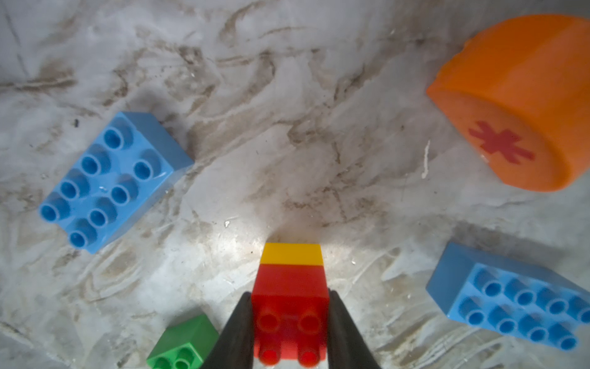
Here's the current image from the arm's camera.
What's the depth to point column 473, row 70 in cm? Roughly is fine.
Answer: 8
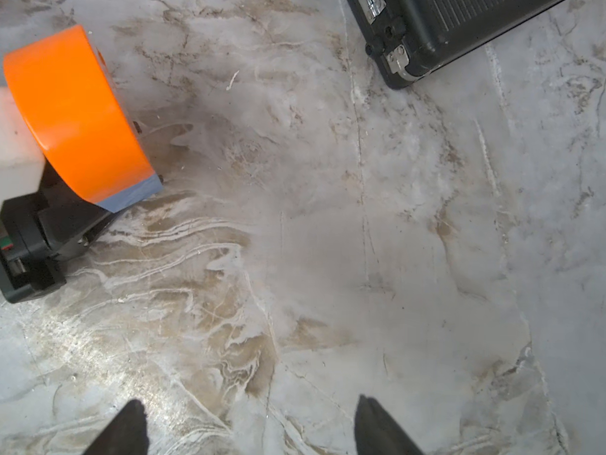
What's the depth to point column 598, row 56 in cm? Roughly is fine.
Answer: 38
